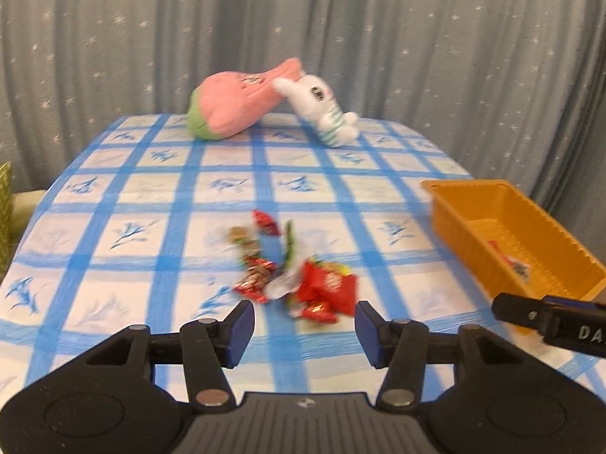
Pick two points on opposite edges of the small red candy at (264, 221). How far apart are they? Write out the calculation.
Real size: about 3.6 cm
Edges: (257, 209), (272, 235)
Apparent size = sqrt((272 - 257)^2 + (235 - 209)^2) = 30 px
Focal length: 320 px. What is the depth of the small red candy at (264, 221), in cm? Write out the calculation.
Depth = focal length * real size / apparent size = 320 * 3.6 / 30 = 38.4 cm
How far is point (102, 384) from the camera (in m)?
0.056
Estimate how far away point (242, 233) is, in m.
0.367
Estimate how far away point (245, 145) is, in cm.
59.0
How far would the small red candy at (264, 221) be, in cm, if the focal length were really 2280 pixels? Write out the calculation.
Depth = focal length * real size / apparent size = 2280 * 3.6 / 30 = 273.6 cm
